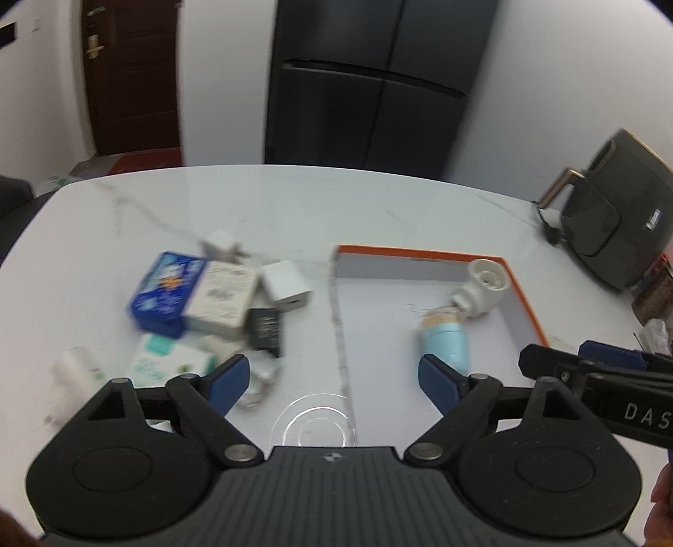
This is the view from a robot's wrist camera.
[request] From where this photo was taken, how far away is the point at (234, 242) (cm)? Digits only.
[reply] 33.5
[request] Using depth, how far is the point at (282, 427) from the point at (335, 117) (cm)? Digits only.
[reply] 123.3
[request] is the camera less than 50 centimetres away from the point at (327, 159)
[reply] no
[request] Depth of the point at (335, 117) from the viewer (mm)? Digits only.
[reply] 1166
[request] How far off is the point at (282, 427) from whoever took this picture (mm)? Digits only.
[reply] 253
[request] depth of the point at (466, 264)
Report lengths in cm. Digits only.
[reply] 37.7
